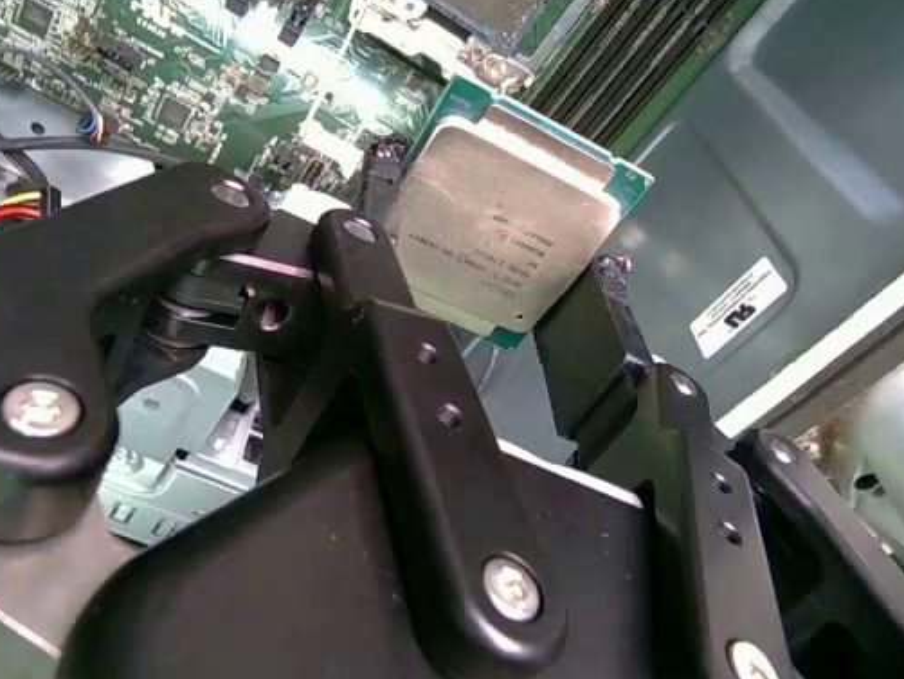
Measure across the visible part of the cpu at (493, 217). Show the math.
Physical size ≈ 4.3 cm
Edge pixels: (406, 170), (584, 267)
Apparent size = sqrt((584 - 406)^2 + (267 - 170)^2) = 203 px
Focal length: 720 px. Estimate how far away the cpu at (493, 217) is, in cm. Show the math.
Distance from the camera = focal length * physical size / apparent size = 720 * 4.3 / 203 = 15.3 cm
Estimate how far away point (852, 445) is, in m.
0.39
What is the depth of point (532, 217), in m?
0.14
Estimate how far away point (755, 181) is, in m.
0.22
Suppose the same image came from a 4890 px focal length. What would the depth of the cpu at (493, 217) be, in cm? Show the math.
Distance from the camera = focal length * physical size / apparent size = 4890 * 4.3 / 203 = 103.6 cm
